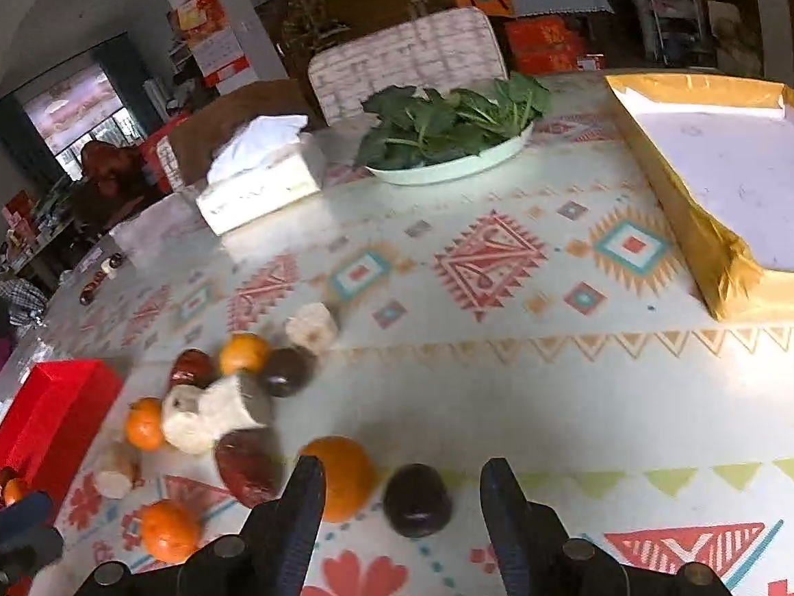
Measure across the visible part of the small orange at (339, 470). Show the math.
Actual size ≈ 3.2 cm
Edge pixels: (327, 436), (355, 512)
Apparent size = √((355 − 327)² + (512 − 436)²) = 81 px
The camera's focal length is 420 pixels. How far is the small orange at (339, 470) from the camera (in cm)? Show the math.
Distance from the camera = focal length × actual size ÷ apparent size = 420 × 3.2 ÷ 81 = 16.6 cm
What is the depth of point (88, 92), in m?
3.809
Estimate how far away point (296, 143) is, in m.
0.405
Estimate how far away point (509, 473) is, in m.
0.103
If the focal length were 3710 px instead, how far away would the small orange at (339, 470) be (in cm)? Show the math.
Distance from the camera = focal length × actual size ÷ apparent size = 3710 × 3.2 ÷ 81 = 146.6 cm
